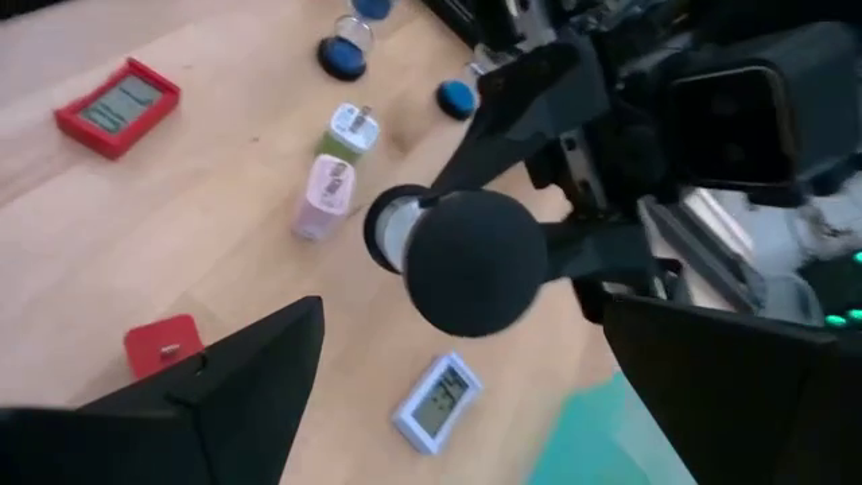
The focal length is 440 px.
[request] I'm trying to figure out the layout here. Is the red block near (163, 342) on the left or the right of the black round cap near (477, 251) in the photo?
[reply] Left.
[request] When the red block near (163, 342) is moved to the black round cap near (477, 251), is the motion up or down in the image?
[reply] Up.
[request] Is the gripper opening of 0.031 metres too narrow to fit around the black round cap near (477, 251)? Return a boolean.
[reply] True
